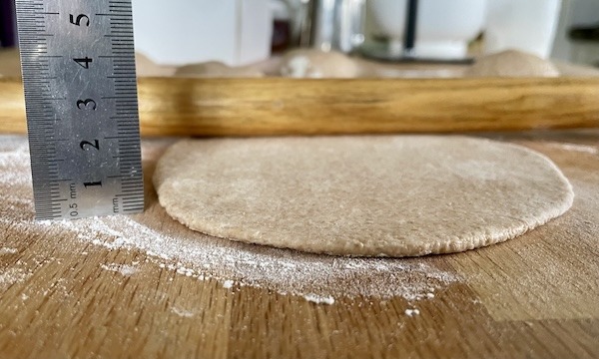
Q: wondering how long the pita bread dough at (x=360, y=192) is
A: I'd say 0.113 meters.
